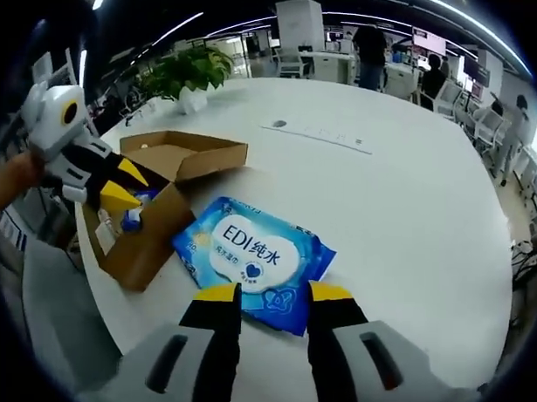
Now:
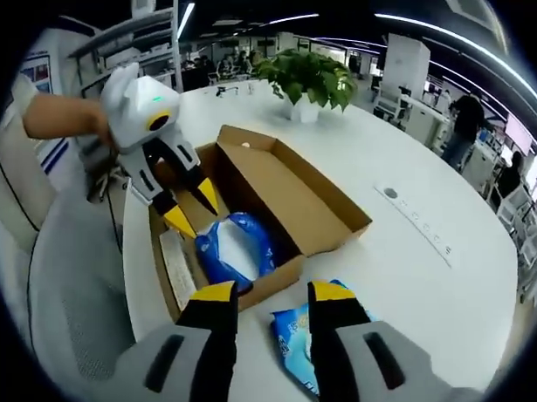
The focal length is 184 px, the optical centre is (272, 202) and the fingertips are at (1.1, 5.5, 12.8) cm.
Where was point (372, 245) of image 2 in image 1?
[264, 166]
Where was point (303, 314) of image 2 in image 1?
[197, 233]
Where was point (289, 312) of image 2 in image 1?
[182, 234]
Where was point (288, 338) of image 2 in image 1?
[190, 258]
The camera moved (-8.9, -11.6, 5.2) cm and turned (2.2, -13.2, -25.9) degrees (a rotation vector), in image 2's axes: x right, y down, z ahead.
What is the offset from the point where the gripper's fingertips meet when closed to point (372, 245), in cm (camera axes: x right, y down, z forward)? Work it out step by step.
Match in image 1: (264, 166)
Lens distortion: too large to triangulate
Depth: about 29.1 cm
Right of the camera: about 18.1 cm
Down from the camera: about 7.7 cm
From the fingertips = (right, down, depth) - fingertips = (18.1, 7.7, 29.1) - (1.1, 5.5, 12.8) = (17.0, 2.2, 16.3) cm
Between the fingers? no
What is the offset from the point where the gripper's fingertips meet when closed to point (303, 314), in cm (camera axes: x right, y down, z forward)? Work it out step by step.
Match in image 1: (197, 233)
Lens distortion: too large to triangulate
Depth: about 18.1 cm
Right of the camera: about 3.6 cm
Down from the camera: about 12.8 cm
From the fingertips = (right, down, depth) - fingertips = (3.6, 12.8, 18.1) - (1.1, 5.5, 12.8) = (2.5, 7.3, 5.3) cm
Between the fingers? no
